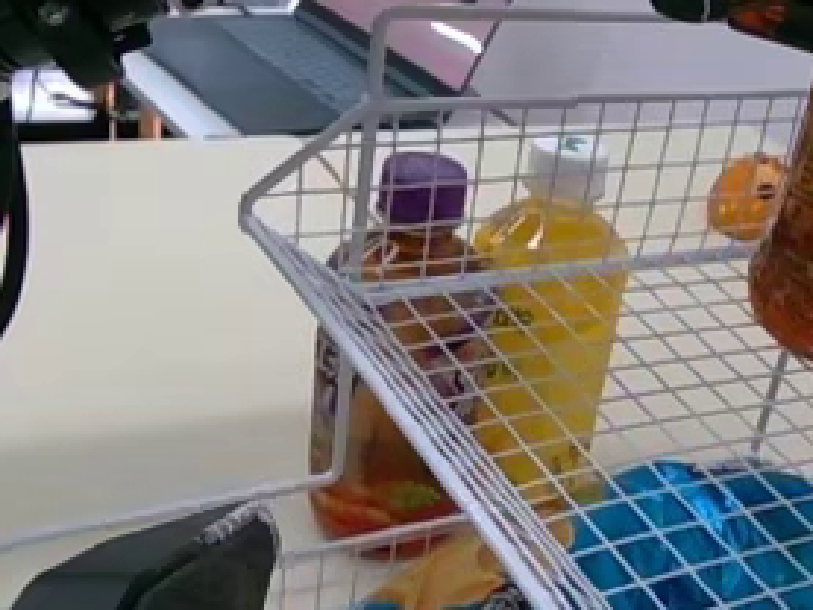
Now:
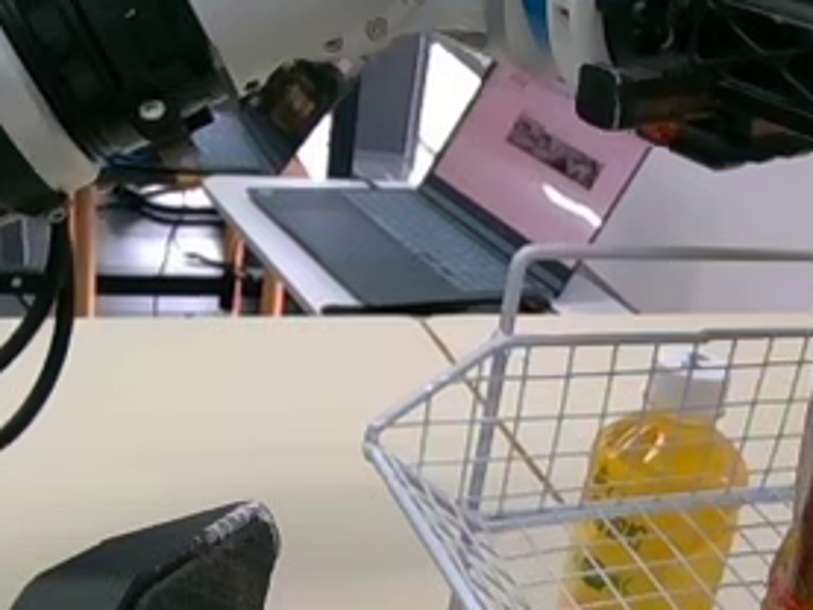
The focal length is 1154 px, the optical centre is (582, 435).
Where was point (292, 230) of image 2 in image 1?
[165, 62]
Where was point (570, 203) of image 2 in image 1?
[456, 32]
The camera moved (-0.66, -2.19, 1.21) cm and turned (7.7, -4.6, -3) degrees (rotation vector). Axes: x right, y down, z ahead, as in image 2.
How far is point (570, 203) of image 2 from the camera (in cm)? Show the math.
In image 1: (456, 32)
Lens distortion: small
Without the rotation = (456, 32) rotated by (-7.7, 4.6, 3) degrees = (569, 197)
Disparity in y = 197 − 203 = -6 px, too small to triangulate
Estimated depth ≈ 118.5 cm
